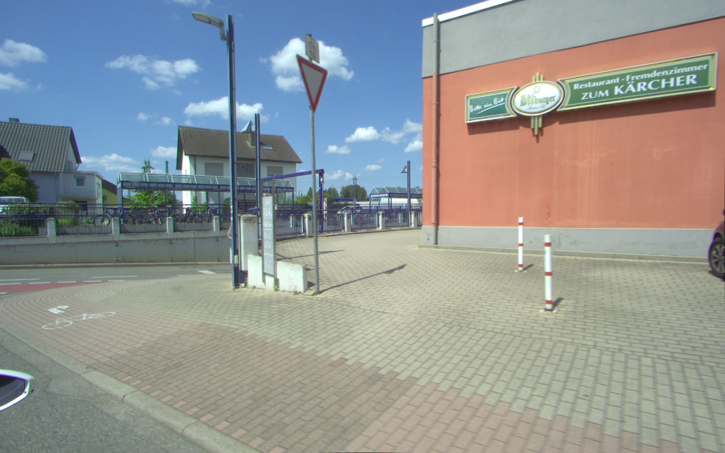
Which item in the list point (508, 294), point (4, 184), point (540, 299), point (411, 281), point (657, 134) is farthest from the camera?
point (4, 184)

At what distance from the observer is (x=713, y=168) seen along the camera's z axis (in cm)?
637

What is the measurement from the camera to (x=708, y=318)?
4.13 meters

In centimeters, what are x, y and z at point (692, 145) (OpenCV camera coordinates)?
(579, -148, 651)

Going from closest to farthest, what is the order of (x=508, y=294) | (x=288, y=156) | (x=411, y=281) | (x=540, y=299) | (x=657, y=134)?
(x=540, y=299) → (x=508, y=294) → (x=411, y=281) → (x=657, y=134) → (x=288, y=156)

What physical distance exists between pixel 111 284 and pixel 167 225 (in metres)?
10.6

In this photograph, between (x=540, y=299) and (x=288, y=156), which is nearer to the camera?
(x=540, y=299)

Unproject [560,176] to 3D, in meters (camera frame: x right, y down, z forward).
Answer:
(4.05, -1.11, 7.59)

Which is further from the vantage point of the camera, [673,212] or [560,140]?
[560,140]

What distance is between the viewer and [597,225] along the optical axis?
24.0ft

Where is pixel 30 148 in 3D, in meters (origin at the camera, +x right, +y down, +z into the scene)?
(-30.12, -7.41, 33.57)

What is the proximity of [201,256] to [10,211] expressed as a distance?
8.79 meters

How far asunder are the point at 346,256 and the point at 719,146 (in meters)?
7.28

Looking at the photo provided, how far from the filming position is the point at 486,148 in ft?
27.5

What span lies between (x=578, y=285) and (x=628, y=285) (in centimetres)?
68

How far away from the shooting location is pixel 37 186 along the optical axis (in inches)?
1192

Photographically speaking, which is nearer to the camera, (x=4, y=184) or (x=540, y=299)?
(x=540, y=299)

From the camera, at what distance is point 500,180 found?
8242mm

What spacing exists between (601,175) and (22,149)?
44191 millimetres

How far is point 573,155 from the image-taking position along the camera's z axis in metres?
7.47

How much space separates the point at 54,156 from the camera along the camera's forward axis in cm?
3386

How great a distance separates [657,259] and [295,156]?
41.4 m

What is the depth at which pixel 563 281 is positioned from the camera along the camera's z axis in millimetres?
5823
